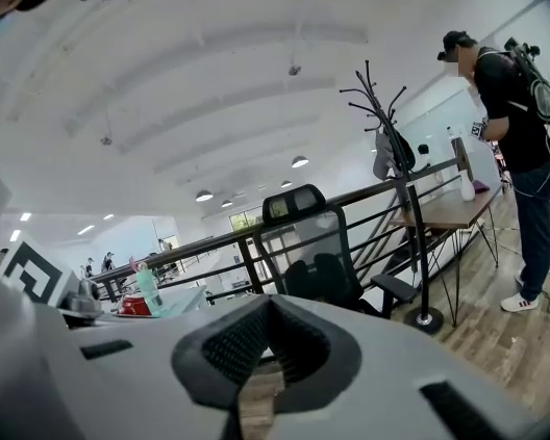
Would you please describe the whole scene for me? The photo shows a bright indoor space with white walls, a high white ceiling and a wood-look floor, seen through a wide-angle lens above a pale device with black textured parts. A dark office chair with a headrest stands by a railing, near a black coat rack and a wooden table. On the right, a person in dark clothes and a cap stands looking down at something in their hands.
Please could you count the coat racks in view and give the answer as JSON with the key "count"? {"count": 1}
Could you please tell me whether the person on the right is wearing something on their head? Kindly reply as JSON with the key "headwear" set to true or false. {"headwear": true}
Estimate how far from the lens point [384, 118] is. around 2.3 feet
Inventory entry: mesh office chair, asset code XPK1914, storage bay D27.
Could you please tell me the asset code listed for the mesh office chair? The asset code is XPK1914.
